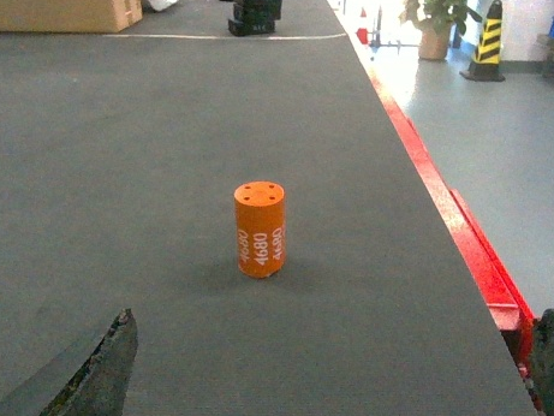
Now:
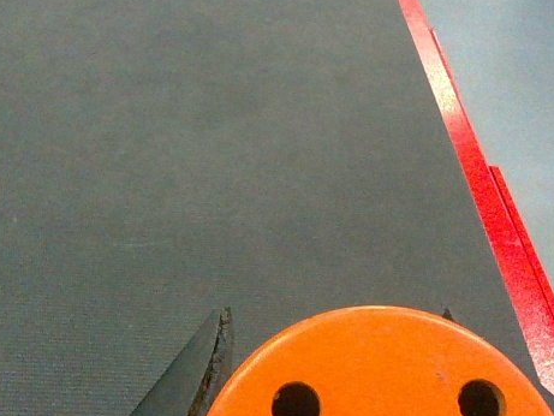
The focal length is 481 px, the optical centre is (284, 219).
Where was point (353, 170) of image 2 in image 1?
[349, 194]
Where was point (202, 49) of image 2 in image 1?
[241, 140]
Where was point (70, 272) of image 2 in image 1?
[164, 248]
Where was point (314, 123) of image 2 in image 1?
[321, 173]
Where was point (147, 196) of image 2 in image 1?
[209, 212]
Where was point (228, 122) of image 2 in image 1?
[261, 175]
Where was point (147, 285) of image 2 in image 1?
[213, 252]
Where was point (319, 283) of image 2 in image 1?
[325, 248]
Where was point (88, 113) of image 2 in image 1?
[167, 175]
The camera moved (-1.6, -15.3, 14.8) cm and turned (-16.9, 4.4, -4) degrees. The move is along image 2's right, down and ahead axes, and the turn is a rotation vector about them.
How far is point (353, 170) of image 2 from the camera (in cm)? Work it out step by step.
Match in image 1: (349, 194)
Lens distortion: small
With the camera's turn undone = (349, 194) rotated by (16.9, -4.4, 4) degrees = (321, 50)
Disparity in y = 50 − 170 = -120 px
Pixels from centre = 50 − 219 = -169 px
Depth = (focal length × move down − pixels from centre × move ahead) / disparity = (481 × (-15.3) − (-169) × 14.8) / (-120) = (-7359.3 − (-2501.2)) / (-120) = -4858.1 / (-120) = 40.5 cm
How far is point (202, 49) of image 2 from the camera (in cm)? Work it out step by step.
Match in image 1: (241, 140)
Lens distortion: small
With the camera's turn undone = (241, 140) rotated by (16.9, -4.4, 4) degrees = (208, -24)
Disparity in y = -24 − 49 = -73 px
Pixels from centre = -24 − 219 = -243 px
Depth = (focal length × move down − pixels from centre × move ahead) / disparity = (481 × (-15.3) − (-243) × 14.8) / (-73) = (-7359.3 − (-3596.4)) / (-73) = -3762.9 / (-73) = 51.5 cm
